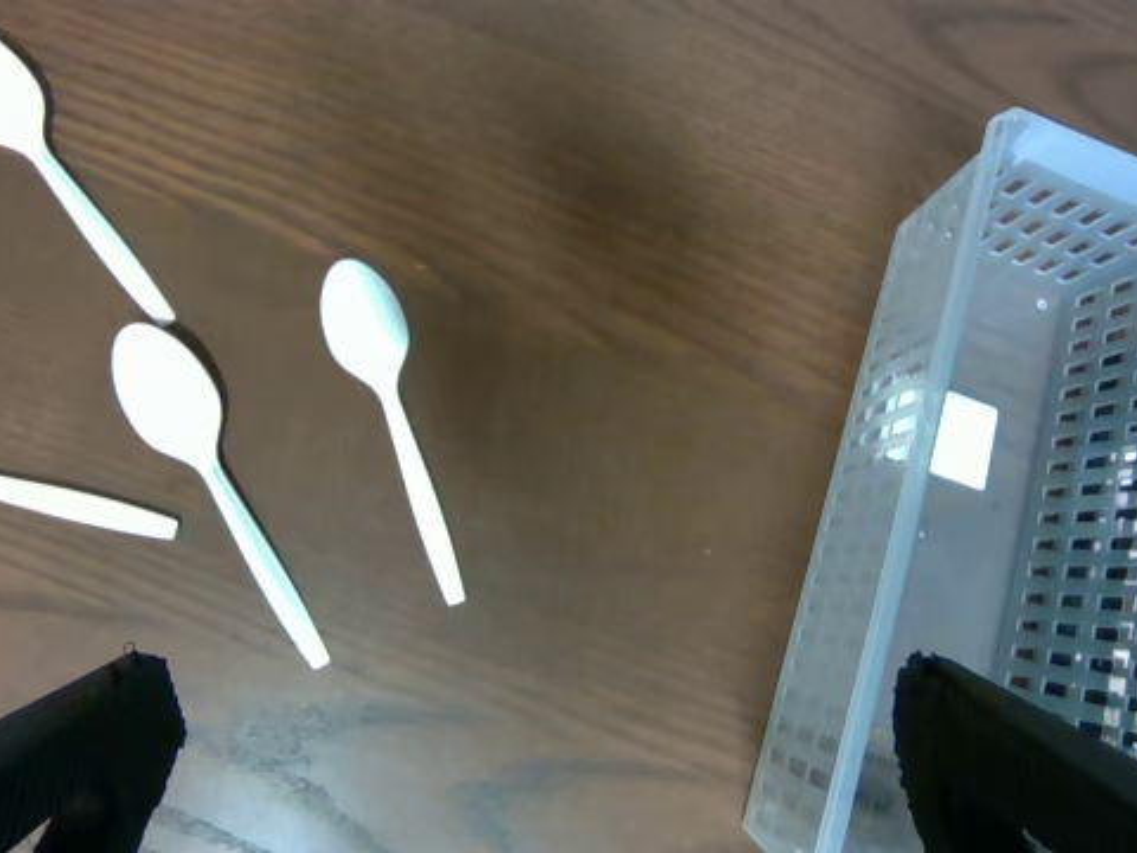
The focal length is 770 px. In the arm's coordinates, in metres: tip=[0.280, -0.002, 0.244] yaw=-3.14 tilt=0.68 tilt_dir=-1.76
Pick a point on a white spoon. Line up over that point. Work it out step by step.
White spoon: at (365, 330)
Spot straight below the gripper: (434, 617)
Gap right in the image ≈ -0.037 m
Gap up in the image ≈ 0.130 m
Image right, in the arm's axes = (cos(yaw), sin(yaw)) = (cos(-3.14), sin(-3.14)) = (-1.000, -0.002)
Image up, in the arm's axes = (-sin(yaw), cos(yaw)) = (0.002, -1.000)
Move = gap right × image right + gap up × image up = -0.037 × (-1.000, -0.002) + 0.130 × (0.002, -1.000) = (0.037, -0.130) m
New position = tip + move = (0.280, -0.002) + (0.037, -0.130) = (0.317, -0.132) m
Distance to move = √(0.037² + (-0.130)²) = 0.135 m
Lined up before moving (within 0.02 m)? 0.135 ≥ 0.02, so no
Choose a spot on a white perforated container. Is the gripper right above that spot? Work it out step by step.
White perforated container: at (1012, 553)
Spot straight below the gripper: (434, 617)
Gap right in the image ≈ 0.287 m
Gap up in the image ≈ 0.033 m
Image right, in the arm's axes = (cos(yaw), sin(yaw)) = (cos(-3.14), sin(-3.14)) = (-1.000, -0.002)
Image up, in the arm's axes = (-sin(yaw), cos(yaw)) = (0.002, -1.000)
Move = gap right × image right + gap up × image up = 0.287 × (-1.000, -0.002) + 0.033 × (0.002, -1.000) = (-0.287, -0.034) m
New position = tip + move = (0.280, -0.002) + (-0.287, -0.034) = (-0.007, -0.036) m
Distance to move = √((-0.287)² + (-0.034)²) = 0.289 m
Lined up (within 0.02 m)? 0.289 ≥ 0.02, so no
